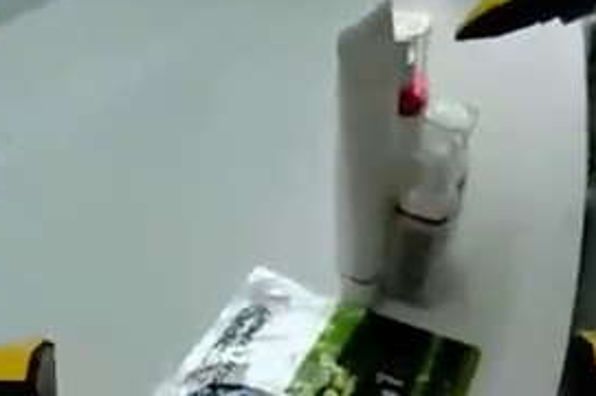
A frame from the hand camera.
The tall white tube has a width of 0.026 meters.
The tall white tube appears at a camera distance of 0.186 meters.
